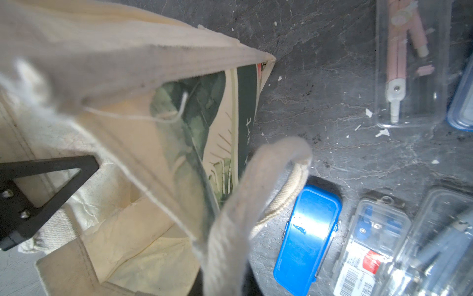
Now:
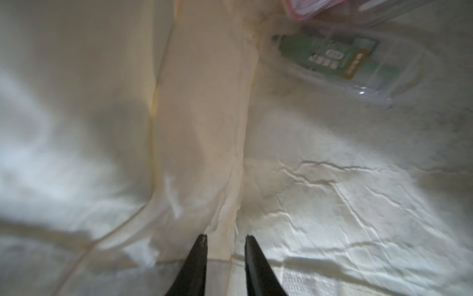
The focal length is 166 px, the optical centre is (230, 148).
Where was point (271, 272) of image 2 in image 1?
on the gripper
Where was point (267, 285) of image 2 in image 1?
on the gripper
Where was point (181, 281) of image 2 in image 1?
on the gripper
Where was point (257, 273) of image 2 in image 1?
on the gripper
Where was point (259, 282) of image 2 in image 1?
on the gripper
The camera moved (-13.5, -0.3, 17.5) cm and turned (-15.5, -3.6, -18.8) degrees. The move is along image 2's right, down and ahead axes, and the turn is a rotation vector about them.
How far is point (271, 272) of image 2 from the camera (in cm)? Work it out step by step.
Same point in image 1: it moves with the camera, so can't triangulate
Estimated depth ≈ 6.8 cm
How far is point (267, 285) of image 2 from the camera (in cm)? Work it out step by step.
Same point in image 1: it moves with the camera, so can't triangulate
Estimated depth ≈ 6.1 cm
